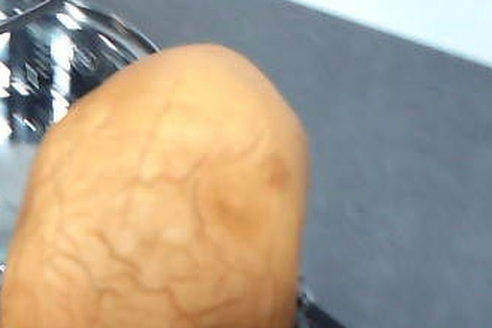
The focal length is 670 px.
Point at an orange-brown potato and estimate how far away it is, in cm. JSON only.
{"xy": [144, 325], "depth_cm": 9.2}
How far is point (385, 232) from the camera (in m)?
0.614
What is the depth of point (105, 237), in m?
0.095
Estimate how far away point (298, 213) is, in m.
0.111
